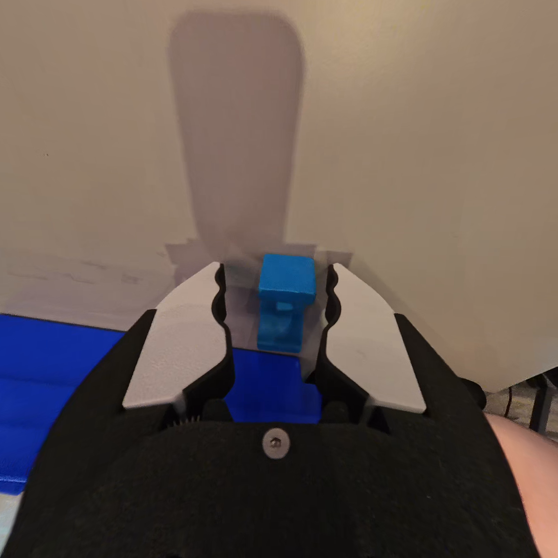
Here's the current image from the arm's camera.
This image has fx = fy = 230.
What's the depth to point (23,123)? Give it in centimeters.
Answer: Roughly 10.0 cm.
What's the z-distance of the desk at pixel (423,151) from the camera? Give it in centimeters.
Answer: It's roughly 9.8 cm from the lens.
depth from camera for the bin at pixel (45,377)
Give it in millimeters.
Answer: The depth is 161 mm.
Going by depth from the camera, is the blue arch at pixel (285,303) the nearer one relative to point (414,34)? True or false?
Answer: false
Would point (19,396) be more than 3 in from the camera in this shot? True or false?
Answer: true
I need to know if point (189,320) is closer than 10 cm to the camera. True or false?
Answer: true
